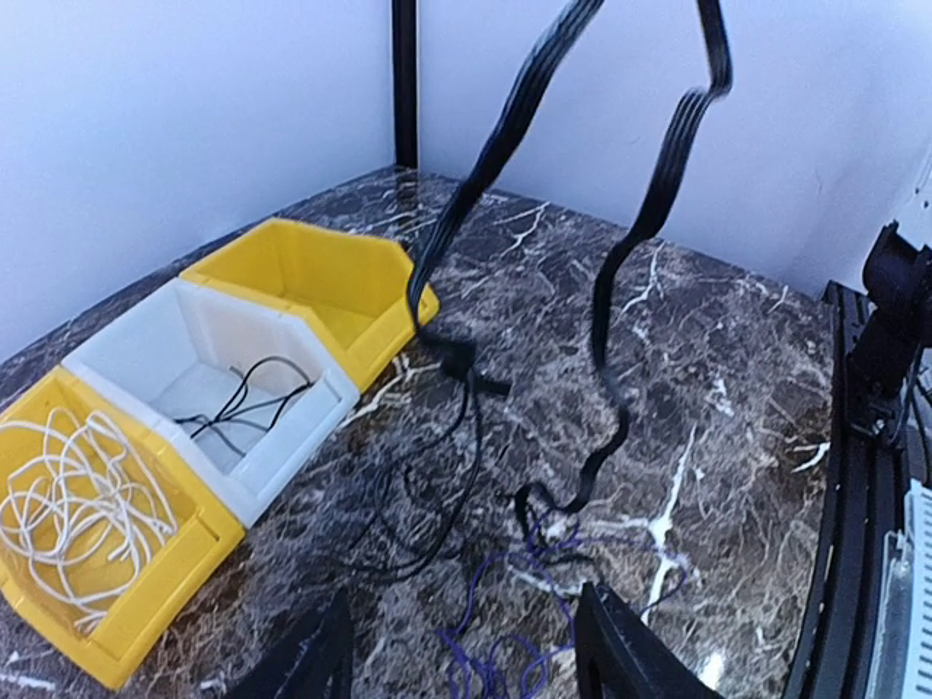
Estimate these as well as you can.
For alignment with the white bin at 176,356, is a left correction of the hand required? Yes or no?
yes

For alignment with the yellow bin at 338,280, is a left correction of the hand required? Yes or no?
yes

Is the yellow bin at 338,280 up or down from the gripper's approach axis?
down

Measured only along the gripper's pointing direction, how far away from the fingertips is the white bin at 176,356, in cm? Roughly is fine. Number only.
27

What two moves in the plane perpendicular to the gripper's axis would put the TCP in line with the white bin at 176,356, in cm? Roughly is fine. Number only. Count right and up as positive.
-23, -7

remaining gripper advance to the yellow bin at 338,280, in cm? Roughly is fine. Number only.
36

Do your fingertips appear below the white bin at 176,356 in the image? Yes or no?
yes

